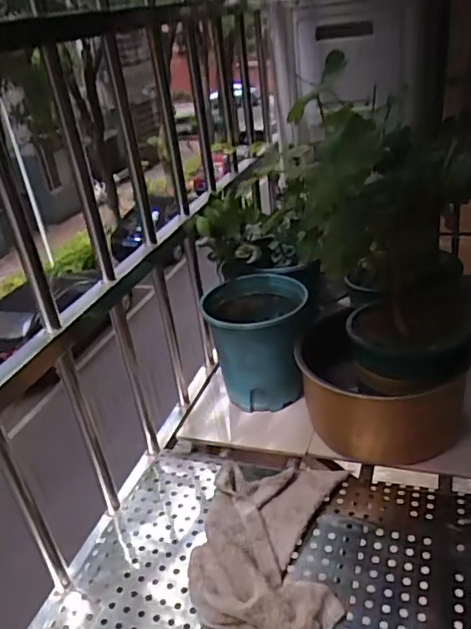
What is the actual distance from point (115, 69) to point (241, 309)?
1.336 ft

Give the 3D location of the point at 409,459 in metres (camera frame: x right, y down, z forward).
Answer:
(0.228, 0.190, 0.715)

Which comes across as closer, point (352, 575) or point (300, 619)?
point (300, 619)

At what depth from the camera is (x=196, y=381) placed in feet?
3.12

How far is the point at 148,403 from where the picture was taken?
85.8 cm

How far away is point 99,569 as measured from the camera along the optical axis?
0.64 metres

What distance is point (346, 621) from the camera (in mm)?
557

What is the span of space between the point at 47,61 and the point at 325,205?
11.88 inches

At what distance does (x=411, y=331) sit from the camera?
28.39 inches

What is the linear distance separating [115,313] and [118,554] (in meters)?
0.29

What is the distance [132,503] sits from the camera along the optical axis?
0.73m

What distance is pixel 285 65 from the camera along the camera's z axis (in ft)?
3.41

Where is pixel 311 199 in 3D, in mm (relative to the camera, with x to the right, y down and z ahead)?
(78, -117, 571)

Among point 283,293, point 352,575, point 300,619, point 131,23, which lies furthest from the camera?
point 283,293

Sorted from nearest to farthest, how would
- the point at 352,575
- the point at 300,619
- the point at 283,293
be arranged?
1. the point at 300,619
2. the point at 352,575
3. the point at 283,293

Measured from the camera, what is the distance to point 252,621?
1.750 ft

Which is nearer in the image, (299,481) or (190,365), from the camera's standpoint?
(299,481)

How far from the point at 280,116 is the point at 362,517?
31.65 inches

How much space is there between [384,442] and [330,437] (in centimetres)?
8.1

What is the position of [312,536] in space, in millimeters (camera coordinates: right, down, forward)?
(91, 264, 649)

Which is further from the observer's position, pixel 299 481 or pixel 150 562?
pixel 299 481

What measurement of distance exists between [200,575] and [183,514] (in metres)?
0.11

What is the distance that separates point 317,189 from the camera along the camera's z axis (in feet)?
1.80
